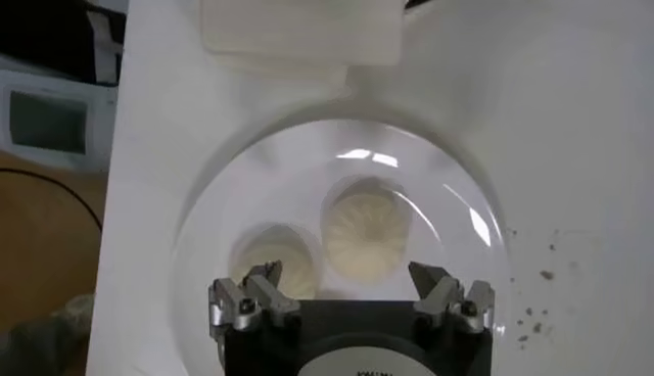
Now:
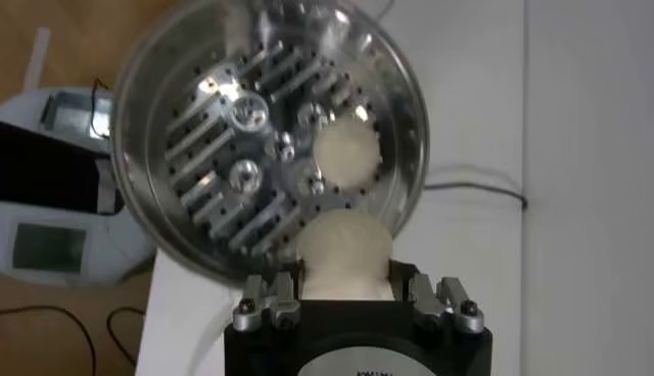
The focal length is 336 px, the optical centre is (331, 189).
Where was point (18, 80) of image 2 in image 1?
out of view
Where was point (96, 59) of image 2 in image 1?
out of view
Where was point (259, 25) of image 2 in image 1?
out of view
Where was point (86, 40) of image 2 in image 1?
out of view
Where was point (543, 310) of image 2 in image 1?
out of view
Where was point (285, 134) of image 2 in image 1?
out of view
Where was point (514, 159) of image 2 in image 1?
out of view
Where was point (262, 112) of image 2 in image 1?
out of view
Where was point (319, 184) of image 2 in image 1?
out of view
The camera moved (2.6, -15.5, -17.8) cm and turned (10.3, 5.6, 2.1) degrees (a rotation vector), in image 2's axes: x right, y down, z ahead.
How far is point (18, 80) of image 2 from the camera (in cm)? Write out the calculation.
In image 1: out of view, so can't triangulate
Estimated depth ~ 118.0 cm
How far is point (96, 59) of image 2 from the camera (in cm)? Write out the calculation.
In image 1: out of view, so can't triangulate
Estimated depth ~ 123.1 cm
